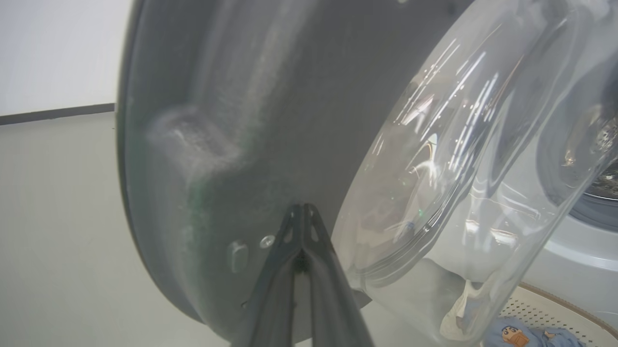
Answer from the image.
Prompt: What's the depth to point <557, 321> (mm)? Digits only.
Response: 468

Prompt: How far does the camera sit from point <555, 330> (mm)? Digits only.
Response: 479

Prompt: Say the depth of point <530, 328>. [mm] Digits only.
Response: 509

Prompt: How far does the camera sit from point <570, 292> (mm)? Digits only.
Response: 459

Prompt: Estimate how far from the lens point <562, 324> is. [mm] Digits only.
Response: 464

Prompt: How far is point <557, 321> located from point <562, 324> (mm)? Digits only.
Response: 9

